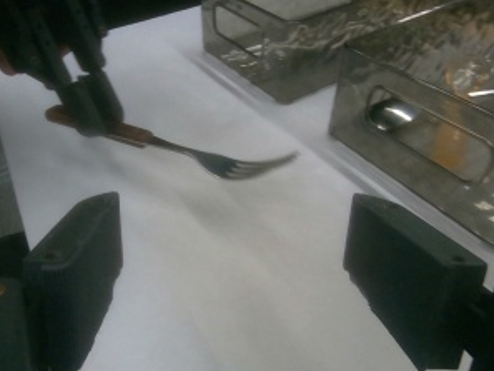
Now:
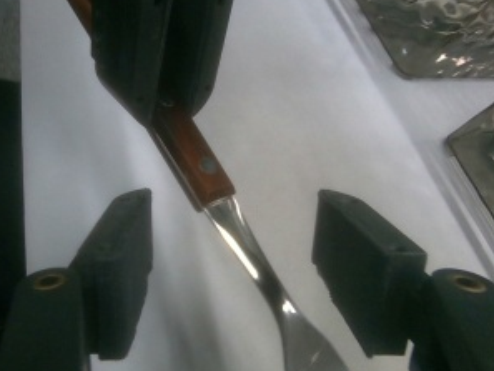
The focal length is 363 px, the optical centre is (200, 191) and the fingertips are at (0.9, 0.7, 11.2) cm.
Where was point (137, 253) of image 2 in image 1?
[96, 261]
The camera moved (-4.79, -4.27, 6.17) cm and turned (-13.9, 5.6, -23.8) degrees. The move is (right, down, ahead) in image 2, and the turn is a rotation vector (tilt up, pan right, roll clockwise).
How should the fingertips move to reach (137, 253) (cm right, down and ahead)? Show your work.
Same point in image 1: (96, 261)
Lens distortion: small
With the camera's turn undone = (96, 261) rotated by (13.9, -5.6, 23.8) degrees = (56, 119)
Shift in y = 119 − 253 = -134 px
Pixels from centre = 119 − 191 = -72 px
Depth = (focal length × move down − pixels from centre × move ahead) ÷ shift = (363 × (-4.27) − (-72) × 6.17) ÷ (-134) = (-1550.01 − (-444.24)) ÷ (-134) = -1105.77 ÷ (-134) = 8.3 cm
Right of the camera = (x − centre x) × depth ÷ focal length = (137 − 200) × 8.3 ÷ 363 = -1.4 cm
Down from the camera = (y − centre y) × depth ÷ focal length = (253 − 191) × 8.3 ÷ 363 = 1.4 cm
From the fingertips = (right, down, depth) − fingertips = (-1.4, 1.4, 8.3) − (0.9, 0.7, 11.2) = (-2.3, 0.7, -2.9) cm
Between the fingers? maybe
